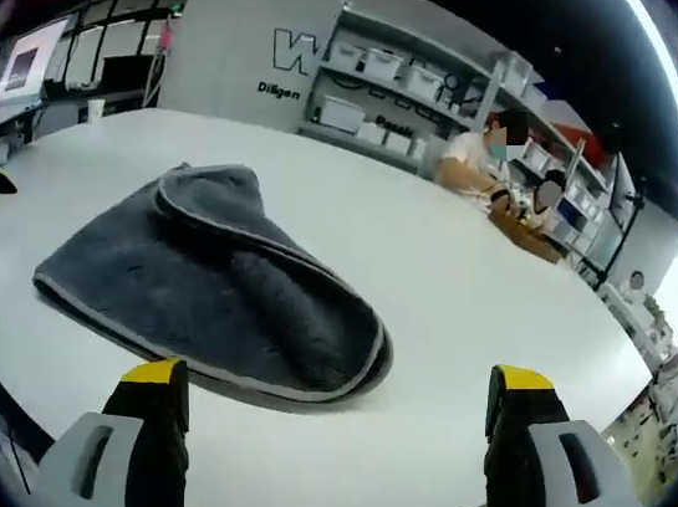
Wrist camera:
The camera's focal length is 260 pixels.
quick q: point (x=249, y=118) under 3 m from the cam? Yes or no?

Yes

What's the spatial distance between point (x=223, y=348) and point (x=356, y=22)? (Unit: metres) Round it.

The direct distance between point (x=223, y=348) and point (x=356, y=22) works out to 2.64 m.

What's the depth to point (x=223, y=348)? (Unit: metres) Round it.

The z-distance from the camera to point (x=223, y=348) is 0.17 m.

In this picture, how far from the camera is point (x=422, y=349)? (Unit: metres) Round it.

Point (x=422, y=349) sits 0.26 m from the camera.

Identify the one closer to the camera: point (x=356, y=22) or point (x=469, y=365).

Depth-wise, of point (x=356, y=22) and point (x=469, y=365), the nearer is point (x=469, y=365).

